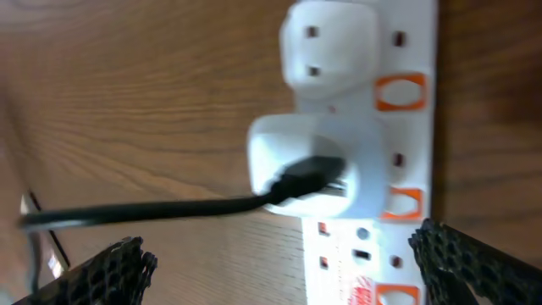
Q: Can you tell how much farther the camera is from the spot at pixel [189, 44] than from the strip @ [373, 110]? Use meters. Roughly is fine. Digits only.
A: 0.09
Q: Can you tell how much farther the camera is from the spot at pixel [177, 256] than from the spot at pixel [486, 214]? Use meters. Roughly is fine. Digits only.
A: 0.15
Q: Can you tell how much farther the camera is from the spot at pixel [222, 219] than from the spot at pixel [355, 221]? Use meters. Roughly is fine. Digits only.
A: 0.09
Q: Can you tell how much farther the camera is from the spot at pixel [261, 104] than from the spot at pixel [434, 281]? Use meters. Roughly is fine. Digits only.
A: 0.11
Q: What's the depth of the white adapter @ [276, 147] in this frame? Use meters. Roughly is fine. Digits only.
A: 0.13
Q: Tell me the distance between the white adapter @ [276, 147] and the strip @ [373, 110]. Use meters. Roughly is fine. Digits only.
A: 0.05
